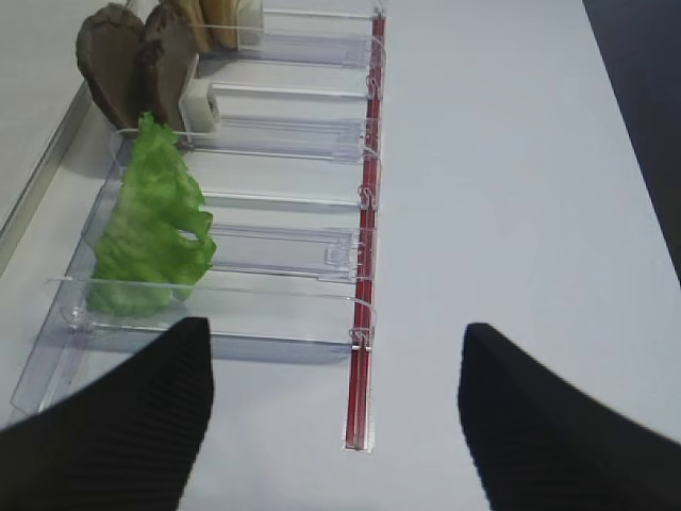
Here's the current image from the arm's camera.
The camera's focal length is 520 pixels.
Should the hand be moved left or right to match up with the red strip seen at x=366, y=266? Format: JSON
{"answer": "right"}
How far ahead of the fingertips, along the gripper's axis, is the red strip seen at x=366, y=266 (centimetres)? Format: JSON
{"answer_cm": 20}
